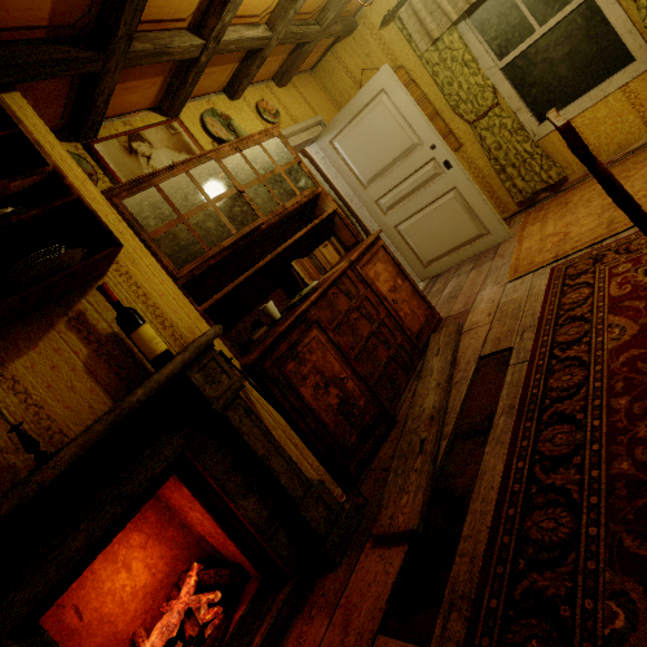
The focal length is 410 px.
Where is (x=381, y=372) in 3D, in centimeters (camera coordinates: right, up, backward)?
(39, -32, -298)

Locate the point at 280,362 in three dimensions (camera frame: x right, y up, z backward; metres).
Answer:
(-0.26, -0.22, -2.41)

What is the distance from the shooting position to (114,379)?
1.83 m

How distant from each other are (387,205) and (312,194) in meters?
1.50

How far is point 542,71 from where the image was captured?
13.4 ft

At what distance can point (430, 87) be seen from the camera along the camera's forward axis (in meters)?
4.52

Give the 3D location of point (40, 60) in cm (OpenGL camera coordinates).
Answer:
(-142, 133, -185)

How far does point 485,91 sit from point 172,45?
322 centimetres

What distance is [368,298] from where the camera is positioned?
10.3ft

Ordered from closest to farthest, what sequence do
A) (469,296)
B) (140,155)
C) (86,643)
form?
(86,643) < (140,155) < (469,296)

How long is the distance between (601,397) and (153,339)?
194 cm

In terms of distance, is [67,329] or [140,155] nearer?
[67,329]

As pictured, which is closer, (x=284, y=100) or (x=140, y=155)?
(x=140, y=155)

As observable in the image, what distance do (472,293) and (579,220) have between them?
1.00 meters

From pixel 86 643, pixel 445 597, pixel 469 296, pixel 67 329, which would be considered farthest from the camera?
pixel 469 296

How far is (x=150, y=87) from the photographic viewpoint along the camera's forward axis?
2909mm

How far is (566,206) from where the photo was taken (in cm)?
400

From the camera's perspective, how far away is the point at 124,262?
2036 millimetres

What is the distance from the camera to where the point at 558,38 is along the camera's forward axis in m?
3.90

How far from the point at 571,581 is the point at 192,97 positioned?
4.01 meters

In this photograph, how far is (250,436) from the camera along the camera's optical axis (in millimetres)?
2036

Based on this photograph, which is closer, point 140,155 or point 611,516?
point 611,516

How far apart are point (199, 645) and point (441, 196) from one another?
4043 millimetres
